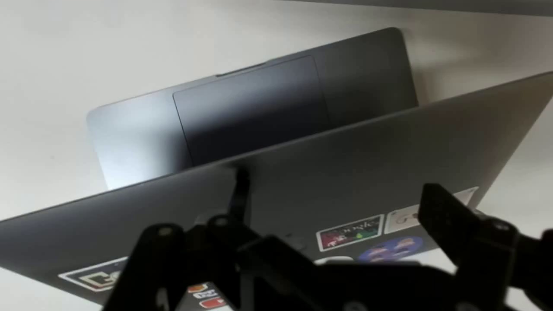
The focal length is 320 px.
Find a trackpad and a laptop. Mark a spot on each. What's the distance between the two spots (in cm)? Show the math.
Trackpad: at (256, 109), depth ≈ 30.1 cm
Laptop: at (329, 87), depth ≈ 30.1 cm
Offset across the image ≈ 7.3 cm
Depth offset = 30.1 − 30.1 = 0.0 cm
Distance = √(offset across the image² + depth offset²) = √(7.3² + 0.0²) = 7.3 cm
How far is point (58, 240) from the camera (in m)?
0.160
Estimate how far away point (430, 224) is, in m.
0.148
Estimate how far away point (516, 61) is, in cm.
30.6
